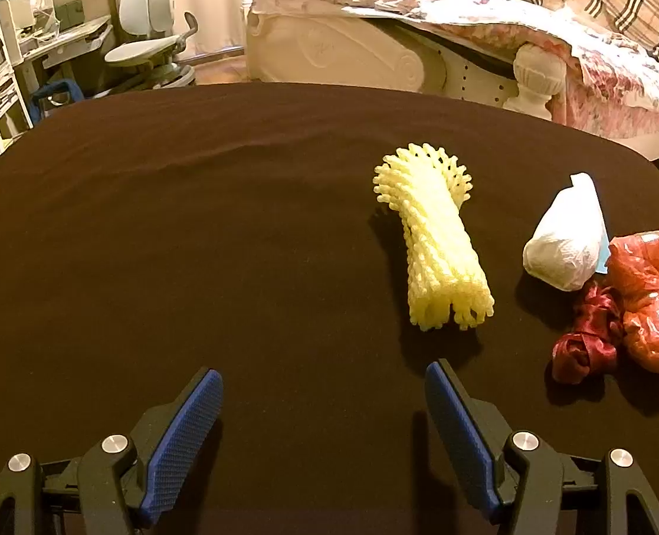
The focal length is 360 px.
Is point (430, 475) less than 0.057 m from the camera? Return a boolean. false
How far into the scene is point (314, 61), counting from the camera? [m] About 1.191 m from the camera.
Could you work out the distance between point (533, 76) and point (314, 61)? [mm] roughly 950 mm
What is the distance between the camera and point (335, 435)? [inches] Maybe 4.6 in.
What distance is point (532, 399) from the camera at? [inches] About 4.9 in.
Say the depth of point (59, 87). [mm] Roughly 1193 mm from the viewpoint.
